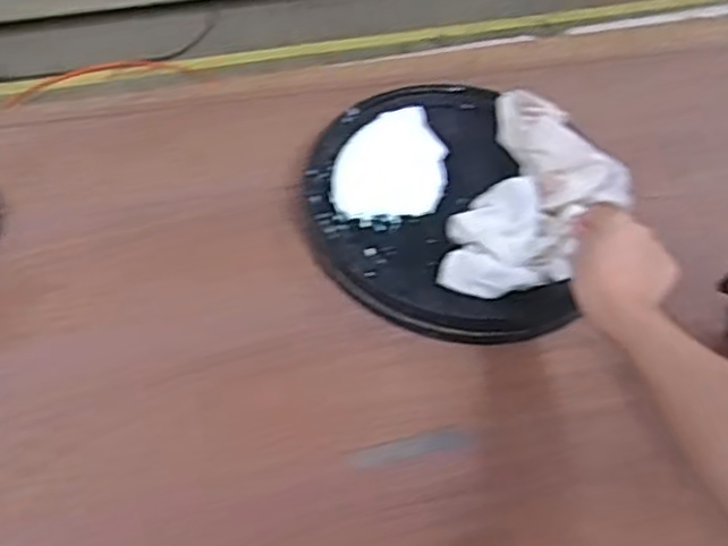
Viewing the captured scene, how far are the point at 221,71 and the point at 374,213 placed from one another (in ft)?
5.38

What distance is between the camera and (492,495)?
1.856ft

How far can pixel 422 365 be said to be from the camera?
0.64 meters

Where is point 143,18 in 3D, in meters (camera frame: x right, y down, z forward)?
(-0.660, -0.761, 2.235)

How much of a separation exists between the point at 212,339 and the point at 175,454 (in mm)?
112

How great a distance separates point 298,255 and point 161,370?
16.8 centimetres

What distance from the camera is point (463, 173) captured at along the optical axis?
771mm

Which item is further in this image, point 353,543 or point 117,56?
point 117,56

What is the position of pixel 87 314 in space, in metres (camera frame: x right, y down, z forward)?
(-0.247, 0.037, 0.667)

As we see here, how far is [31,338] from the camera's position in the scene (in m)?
0.65

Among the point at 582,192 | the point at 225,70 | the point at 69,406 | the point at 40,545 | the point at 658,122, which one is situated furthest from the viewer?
the point at 225,70

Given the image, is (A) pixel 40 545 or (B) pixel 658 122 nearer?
(A) pixel 40 545

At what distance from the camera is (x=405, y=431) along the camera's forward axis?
616 mm

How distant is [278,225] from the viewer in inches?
29.21

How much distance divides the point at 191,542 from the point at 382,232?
32.5cm

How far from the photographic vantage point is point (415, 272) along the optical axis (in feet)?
2.27

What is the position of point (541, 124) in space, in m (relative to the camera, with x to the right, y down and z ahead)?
(0.184, -0.155, 0.776)

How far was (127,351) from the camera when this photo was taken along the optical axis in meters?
0.65

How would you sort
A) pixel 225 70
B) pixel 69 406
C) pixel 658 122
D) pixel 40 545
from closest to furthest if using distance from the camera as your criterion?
pixel 40 545
pixel 69 406
pixel 658 122
pixel 225 70

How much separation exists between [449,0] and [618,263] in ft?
7.48

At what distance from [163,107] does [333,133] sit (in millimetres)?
218

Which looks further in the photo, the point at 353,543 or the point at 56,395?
the point at 56,395

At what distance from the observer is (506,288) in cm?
65.4
